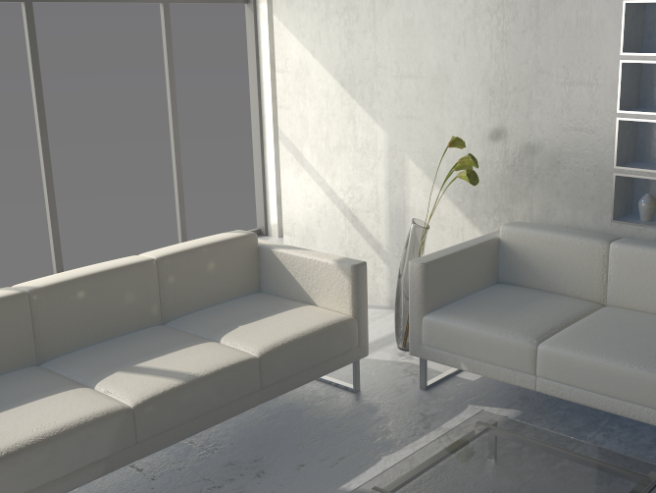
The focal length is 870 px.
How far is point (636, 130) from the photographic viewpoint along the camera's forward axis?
3.99m

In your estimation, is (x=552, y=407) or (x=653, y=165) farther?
(x=653, y=165)

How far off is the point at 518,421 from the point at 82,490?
62.2 inches

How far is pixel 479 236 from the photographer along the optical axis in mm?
4481

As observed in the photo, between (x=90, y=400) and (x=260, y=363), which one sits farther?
(x=260, y=363)

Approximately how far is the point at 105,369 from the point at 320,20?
2.53 metres

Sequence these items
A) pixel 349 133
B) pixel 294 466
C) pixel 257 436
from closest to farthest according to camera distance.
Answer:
1. pixel 294 466
2. pixel 257 436
3. pixel 349 133

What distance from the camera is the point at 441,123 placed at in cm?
451

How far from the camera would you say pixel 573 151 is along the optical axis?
13.2ft

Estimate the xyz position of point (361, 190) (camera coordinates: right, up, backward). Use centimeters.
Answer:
(19, 32, -499)

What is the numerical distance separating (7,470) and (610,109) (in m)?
2.83

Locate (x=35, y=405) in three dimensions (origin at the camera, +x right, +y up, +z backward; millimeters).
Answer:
(-968, -527, -2970)

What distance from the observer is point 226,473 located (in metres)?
3.23

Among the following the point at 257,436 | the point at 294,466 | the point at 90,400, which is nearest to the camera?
the point at 90,400

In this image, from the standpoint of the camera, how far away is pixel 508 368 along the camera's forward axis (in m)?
3.52

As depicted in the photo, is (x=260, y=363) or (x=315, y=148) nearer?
(x=260, y=363)

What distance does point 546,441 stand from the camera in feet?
9.70

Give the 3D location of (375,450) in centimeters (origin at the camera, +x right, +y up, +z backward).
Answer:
(18, -79, -335)

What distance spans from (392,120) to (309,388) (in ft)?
5.26

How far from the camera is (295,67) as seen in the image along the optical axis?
515 cm

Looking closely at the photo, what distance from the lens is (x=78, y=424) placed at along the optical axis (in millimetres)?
2843

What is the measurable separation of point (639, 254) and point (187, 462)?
6.70 ft

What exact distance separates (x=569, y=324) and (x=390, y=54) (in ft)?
6.07
